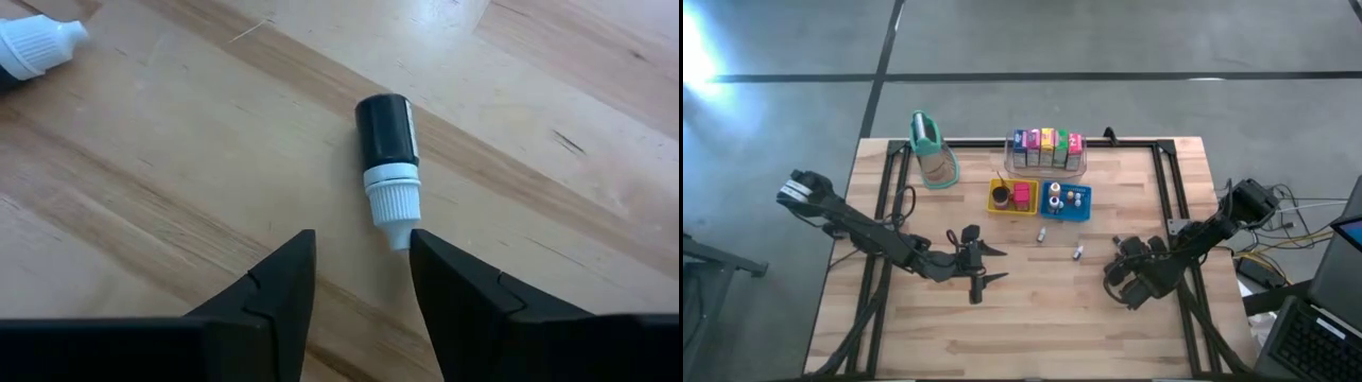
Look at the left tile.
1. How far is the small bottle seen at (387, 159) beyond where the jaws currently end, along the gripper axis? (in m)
0.005 m forward.
